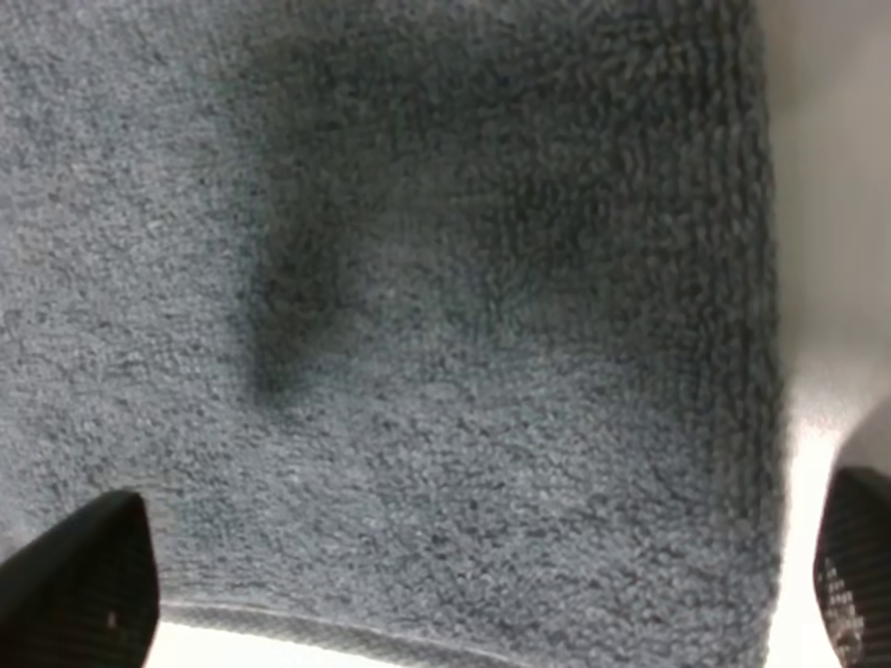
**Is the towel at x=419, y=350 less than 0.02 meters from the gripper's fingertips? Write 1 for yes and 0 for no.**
0

